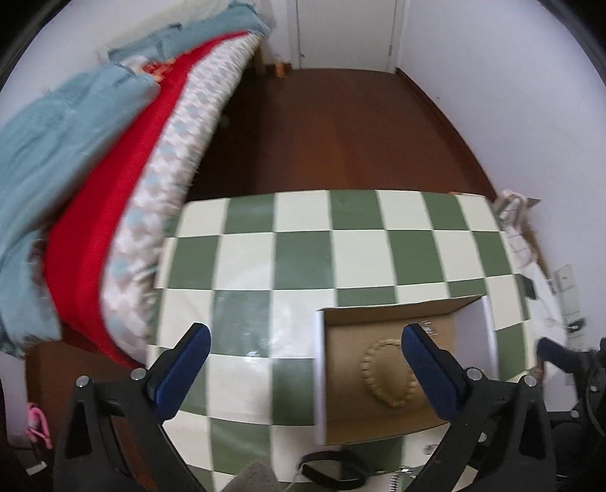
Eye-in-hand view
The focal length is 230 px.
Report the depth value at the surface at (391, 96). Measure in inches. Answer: 51.6 inches
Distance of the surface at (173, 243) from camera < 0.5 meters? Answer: yes
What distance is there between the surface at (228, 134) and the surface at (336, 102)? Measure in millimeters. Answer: 709 millimeters
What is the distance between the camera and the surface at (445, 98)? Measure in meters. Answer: 1.020 meters
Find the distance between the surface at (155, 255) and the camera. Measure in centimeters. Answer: 32.9 centimeters
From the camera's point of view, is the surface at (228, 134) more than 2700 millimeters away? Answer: no
